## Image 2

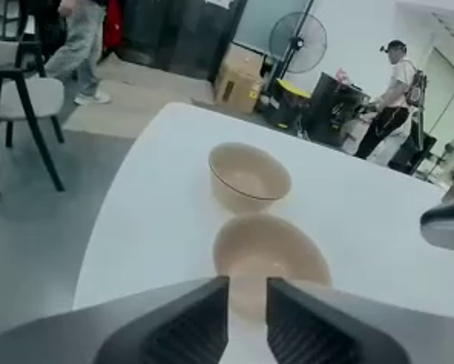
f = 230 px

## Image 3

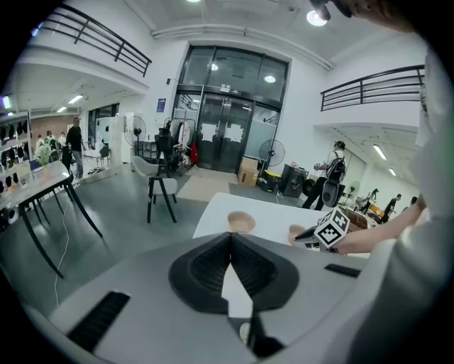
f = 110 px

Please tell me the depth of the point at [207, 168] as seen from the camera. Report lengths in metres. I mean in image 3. The point at [207, 168] sits about 3.71 m away.
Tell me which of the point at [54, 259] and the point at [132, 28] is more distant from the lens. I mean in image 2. Probably the point at [132, 28].
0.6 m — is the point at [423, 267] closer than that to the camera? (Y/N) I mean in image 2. Y
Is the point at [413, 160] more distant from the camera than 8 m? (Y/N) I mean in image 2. N
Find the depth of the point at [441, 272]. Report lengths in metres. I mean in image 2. The depth is 0.35 m.
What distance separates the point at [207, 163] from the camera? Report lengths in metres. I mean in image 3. I'd say 3.66 m.
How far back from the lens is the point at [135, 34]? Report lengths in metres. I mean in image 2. The depth is 2.78 m.
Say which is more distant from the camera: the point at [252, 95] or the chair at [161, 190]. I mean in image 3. My answer is the point at [252, 95].
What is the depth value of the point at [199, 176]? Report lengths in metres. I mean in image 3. It's about 2.91 m away.
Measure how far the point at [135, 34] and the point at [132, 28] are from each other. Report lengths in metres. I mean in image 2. Just about 0.10 m.
